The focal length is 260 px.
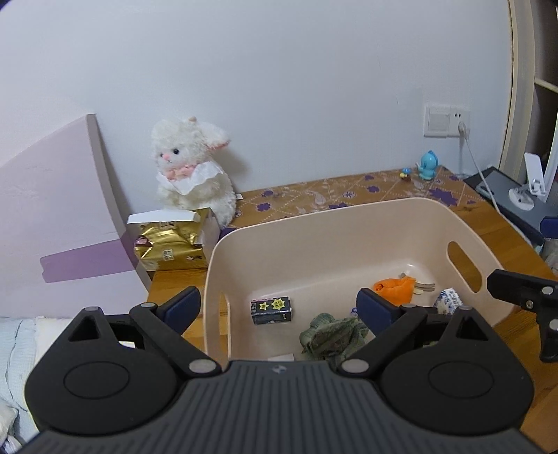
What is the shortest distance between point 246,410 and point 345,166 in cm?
62.5

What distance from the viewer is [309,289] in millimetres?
359

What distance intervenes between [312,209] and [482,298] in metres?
0.368

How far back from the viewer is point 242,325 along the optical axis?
0.315 m

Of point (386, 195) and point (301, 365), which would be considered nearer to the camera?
point (301, 365)

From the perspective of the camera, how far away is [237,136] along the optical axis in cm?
54.0

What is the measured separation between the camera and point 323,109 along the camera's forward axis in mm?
529

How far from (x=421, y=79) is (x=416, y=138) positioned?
16.1 centimetres

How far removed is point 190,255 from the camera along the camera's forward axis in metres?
0.411

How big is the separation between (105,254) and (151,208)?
0.168 metres

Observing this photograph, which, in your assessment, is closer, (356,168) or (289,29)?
(289,29)

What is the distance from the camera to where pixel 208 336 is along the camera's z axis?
0.202 metres

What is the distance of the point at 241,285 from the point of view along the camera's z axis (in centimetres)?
32.6

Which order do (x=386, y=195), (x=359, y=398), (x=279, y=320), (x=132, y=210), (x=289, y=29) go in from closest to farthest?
(x=359, y=398)
(x=279, y=320)
(x=289, y=29)
(x=386, y=195)
(x=132, y=210)

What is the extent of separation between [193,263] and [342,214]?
25.9cm

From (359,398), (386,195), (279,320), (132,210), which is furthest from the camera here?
(132,210)

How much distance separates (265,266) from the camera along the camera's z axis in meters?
0.327

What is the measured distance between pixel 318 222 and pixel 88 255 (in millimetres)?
585

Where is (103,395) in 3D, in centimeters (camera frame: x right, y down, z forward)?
(-4.1, 3.9, 4.1)

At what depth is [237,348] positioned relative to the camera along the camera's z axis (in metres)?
0.268

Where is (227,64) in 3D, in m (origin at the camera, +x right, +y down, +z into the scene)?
(-0.106, -0.329, 0.444)

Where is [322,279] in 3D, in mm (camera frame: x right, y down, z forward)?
(59, 72, 360)
